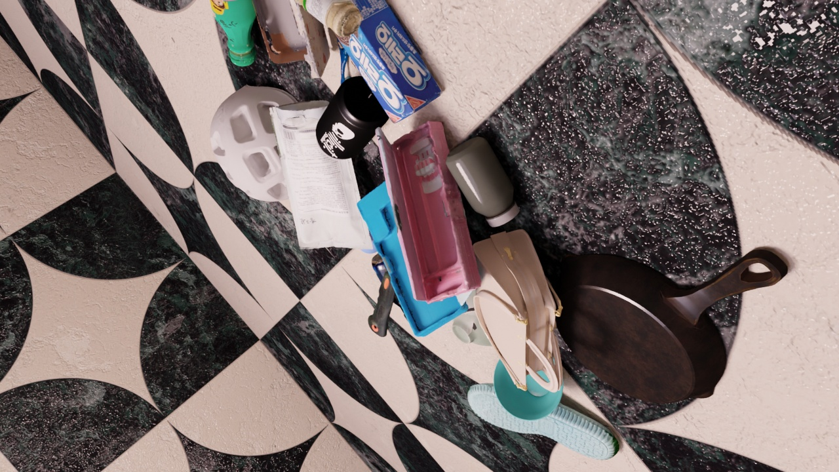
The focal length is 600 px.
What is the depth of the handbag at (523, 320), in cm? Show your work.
Opposite edges: (486, 238), (556, 391)
Physical size ≈ 22.6 cm
Size in pixels = √((556 - 486)² + (391 - 238)²) = 168 px
Distance = focal length · physical size / size in pixels = 600 · 22.6 / 168 = 80.7 cm
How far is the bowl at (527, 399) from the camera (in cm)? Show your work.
Opposite edges: (494, 372), (559, 403)
Physical size ≈ 12.0 cm
Size in pixels = √((559 - 494)² + (403 - 372)²) = 72 px
Distance = focal length · physical size / size in pixels = 600 · 12.0 / 72 = 100.0 cm
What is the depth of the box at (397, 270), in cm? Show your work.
Opposite edges: (361, 198), (445, 324)
Physical size ≈ 22.4 cm
Size in pixels = √((445 - 361)² + (324 - 198)²) = 151 px
Distance = focal length · physical size / size in pixels = 600 · 22.4 / 151 = 89.0 cm
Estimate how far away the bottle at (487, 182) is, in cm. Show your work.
Opposite edges: (460, 143), (507, 223)
Physical size ≈ 11.7 cm
Size in pixels = √((507 - 460)² + (223 - 143)²) = 93 px
Distance = focal length · physical size / size in pixels = 600 · 11.7 / 93 = 75.5 cm
